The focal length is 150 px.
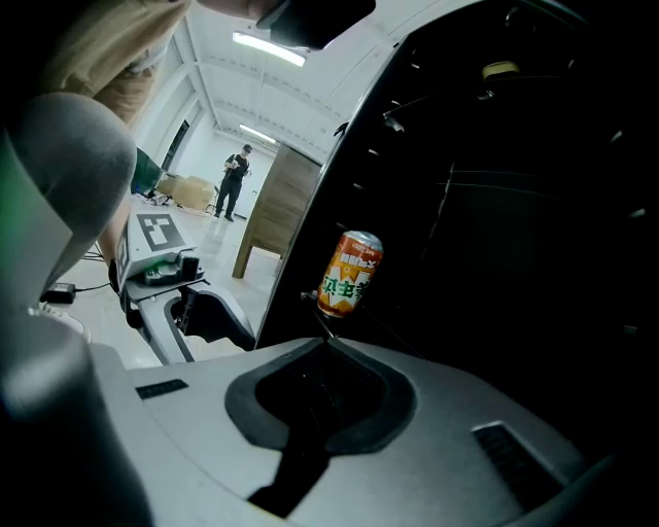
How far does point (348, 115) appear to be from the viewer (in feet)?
8.247

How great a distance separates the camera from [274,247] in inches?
31.22

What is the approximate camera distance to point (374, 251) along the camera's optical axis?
0.167 meters

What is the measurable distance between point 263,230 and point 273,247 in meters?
0.106

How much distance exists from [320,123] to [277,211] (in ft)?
12.420

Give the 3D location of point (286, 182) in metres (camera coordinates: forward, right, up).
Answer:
(0.729, -0.214, 0.391)

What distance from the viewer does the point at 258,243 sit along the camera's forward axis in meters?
0.748

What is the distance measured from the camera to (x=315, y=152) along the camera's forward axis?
14.104ft

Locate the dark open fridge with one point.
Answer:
(494, 207)

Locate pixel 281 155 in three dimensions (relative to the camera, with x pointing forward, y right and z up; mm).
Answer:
(679, -237, 521)

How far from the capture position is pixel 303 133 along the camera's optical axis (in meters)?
3.635

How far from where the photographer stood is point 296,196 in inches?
30.32

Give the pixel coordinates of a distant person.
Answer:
[235,184]

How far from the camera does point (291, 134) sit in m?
3.794
